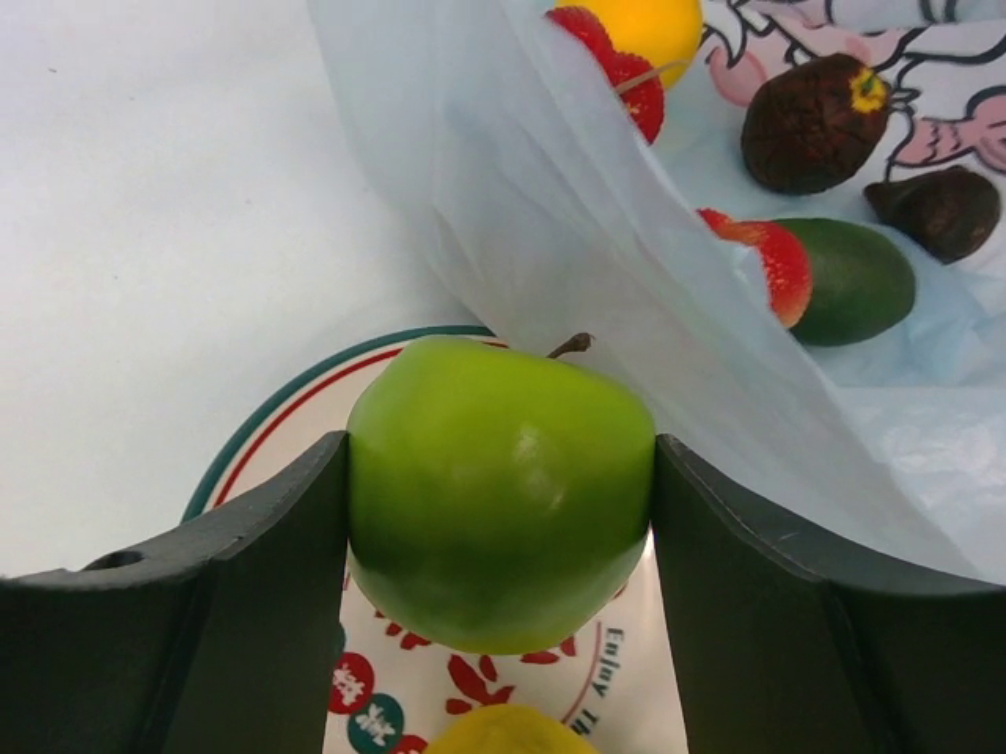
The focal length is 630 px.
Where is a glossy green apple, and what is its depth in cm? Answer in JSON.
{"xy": [500, 464], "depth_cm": 12.3}
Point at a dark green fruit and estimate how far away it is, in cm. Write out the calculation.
Location: (865, 278)
Edges: (840, 221), (859, 340)
Size in the image = √((859 − 840)² + (340 − 221)²) = 121 px
Actual size ≈ 5.4 cm
Distance = focal length × actual size / size in the image = 630 × 5.4 / 121 = 28.1 cm
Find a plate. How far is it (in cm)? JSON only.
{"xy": [403, 687], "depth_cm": 20.5}
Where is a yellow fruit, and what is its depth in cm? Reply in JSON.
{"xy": [500, 729], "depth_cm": 16.8}
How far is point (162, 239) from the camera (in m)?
0.247
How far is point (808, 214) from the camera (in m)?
0.348
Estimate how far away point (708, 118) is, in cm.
36.2
